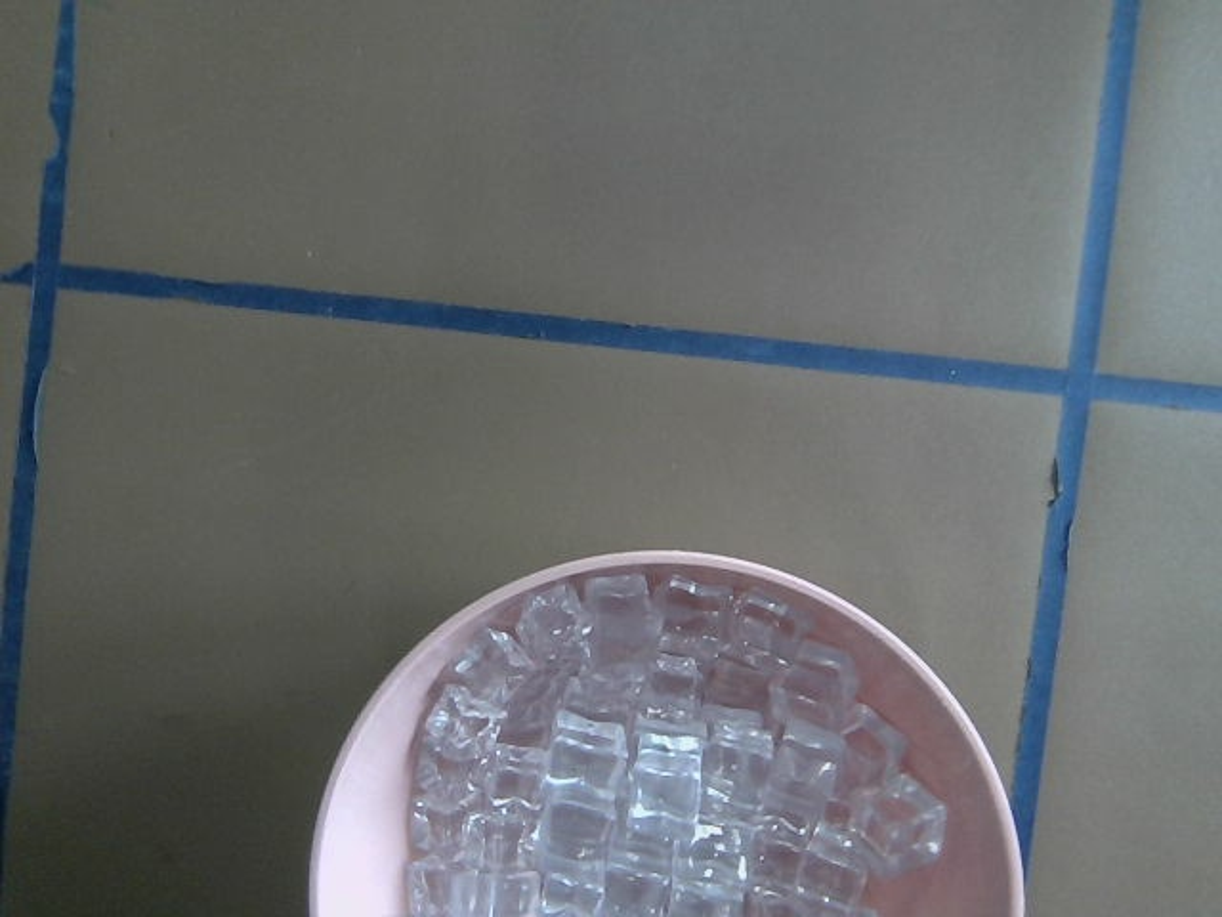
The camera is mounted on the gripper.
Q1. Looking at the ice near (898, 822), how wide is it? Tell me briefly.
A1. Looks like 1.1 inches.

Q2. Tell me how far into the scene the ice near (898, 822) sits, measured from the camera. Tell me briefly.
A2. About 11.3 inches.

